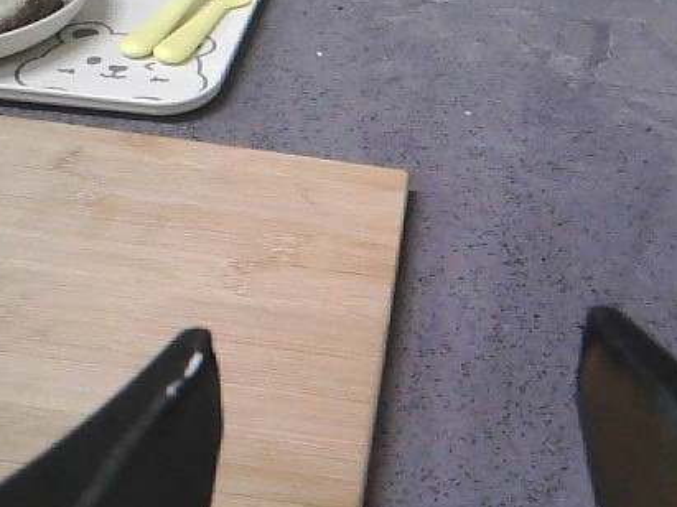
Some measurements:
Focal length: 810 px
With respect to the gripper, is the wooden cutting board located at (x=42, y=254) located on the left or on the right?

left

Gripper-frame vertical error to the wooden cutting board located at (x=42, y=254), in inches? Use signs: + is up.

-3.8

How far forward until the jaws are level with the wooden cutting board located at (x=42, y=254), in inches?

8.8

